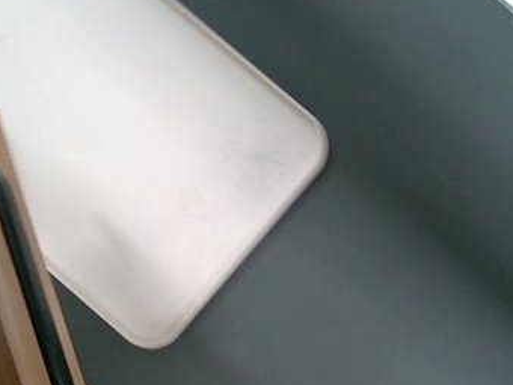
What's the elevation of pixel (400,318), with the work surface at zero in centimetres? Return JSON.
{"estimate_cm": 0.0}
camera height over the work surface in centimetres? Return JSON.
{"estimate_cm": 54.7}
